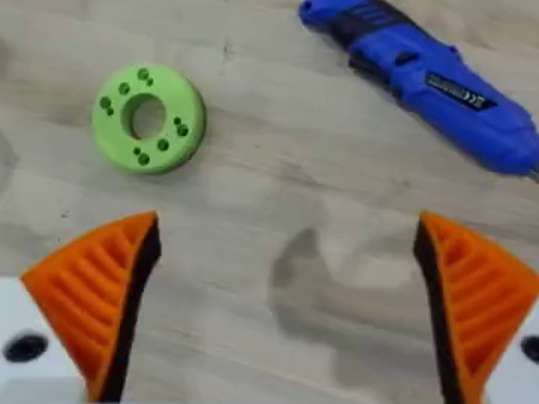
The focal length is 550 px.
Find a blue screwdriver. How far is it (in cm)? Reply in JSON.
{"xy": [402, 59], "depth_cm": 38.1}
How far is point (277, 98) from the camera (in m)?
0.429
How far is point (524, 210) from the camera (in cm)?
39.3
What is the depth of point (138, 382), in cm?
42.9
